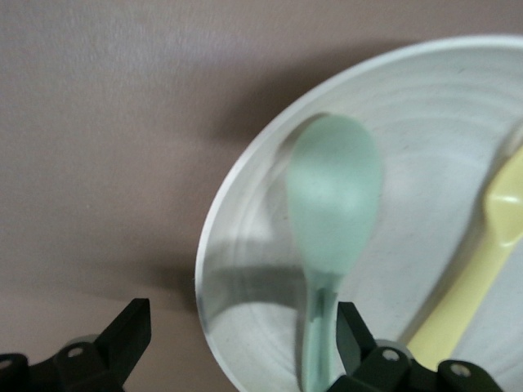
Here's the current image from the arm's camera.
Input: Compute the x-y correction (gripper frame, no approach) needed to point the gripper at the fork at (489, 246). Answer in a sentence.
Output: For the TCP to aim directly at the fork at (489, 246), the required in-plane correction is 4.5 inches right and 1.7 inches up.
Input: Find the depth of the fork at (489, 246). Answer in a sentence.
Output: From the lens, the fork at (489, 246) is about 5.7 inches away.
